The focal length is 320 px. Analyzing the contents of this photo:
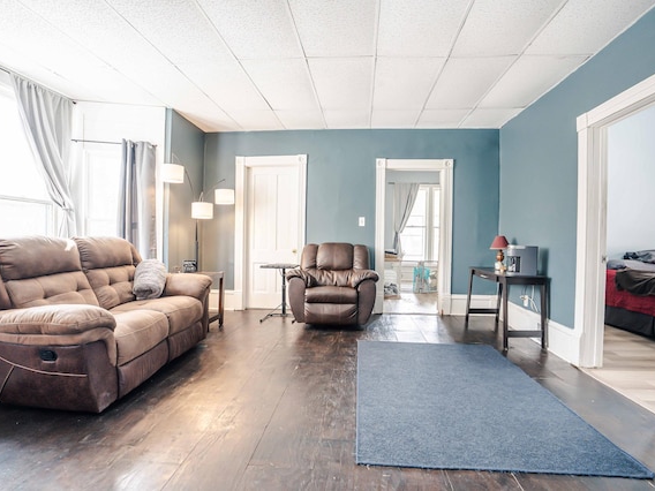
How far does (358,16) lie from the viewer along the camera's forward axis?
2.11 metres

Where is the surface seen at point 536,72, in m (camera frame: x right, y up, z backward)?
(1.83, 1.52, -2.72)

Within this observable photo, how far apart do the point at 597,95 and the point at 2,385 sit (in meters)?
4.40

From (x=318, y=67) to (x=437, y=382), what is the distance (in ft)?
8.89

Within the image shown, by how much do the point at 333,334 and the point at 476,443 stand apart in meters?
1.95

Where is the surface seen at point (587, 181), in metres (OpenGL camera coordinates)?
(2.12, 0.52, -2.53)

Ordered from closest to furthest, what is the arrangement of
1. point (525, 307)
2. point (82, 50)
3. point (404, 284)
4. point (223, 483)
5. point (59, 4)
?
point (223, 483) → point (59, 4) → point (82, 50) → point (525, 307) → point (404, 284)

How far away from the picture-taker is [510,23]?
2111 mm

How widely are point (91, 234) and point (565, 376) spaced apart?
16.0 ft

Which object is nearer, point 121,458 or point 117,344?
point 121,458

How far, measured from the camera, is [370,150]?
4327 mm

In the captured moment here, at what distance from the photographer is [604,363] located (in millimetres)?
2585

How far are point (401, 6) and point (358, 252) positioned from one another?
103 inches

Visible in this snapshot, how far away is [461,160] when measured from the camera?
4.22 meters

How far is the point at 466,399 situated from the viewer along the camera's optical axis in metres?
1.98

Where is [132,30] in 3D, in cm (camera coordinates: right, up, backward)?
(-140, 154, -232)

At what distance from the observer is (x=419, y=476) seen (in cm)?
135

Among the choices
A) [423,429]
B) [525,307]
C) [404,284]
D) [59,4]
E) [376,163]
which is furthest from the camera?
[404,284]

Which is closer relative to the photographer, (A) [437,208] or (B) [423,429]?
(B) [423,429]

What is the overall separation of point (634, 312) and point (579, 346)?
1.48 m

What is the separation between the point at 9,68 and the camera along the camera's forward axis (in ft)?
9.45

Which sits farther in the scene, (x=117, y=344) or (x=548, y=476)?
(x=117, y=344)

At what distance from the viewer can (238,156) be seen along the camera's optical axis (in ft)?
14.8
